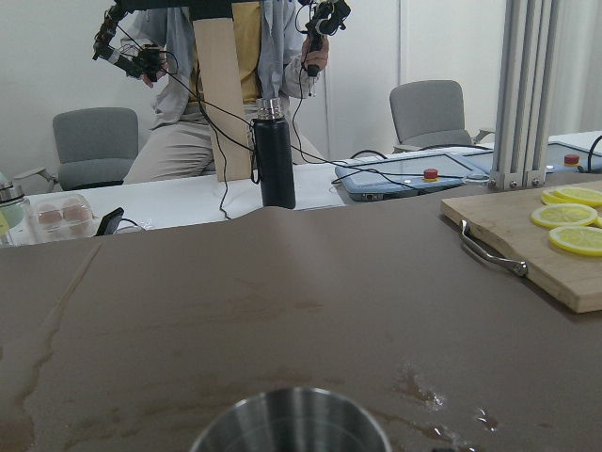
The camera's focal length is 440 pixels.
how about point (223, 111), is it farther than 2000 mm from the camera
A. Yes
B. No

B

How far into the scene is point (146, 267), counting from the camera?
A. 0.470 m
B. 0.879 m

A

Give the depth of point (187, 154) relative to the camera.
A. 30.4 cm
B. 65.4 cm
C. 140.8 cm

C

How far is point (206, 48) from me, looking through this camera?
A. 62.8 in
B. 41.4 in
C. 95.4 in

B

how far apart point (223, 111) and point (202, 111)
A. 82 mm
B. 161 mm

A

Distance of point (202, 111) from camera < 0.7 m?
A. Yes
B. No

B

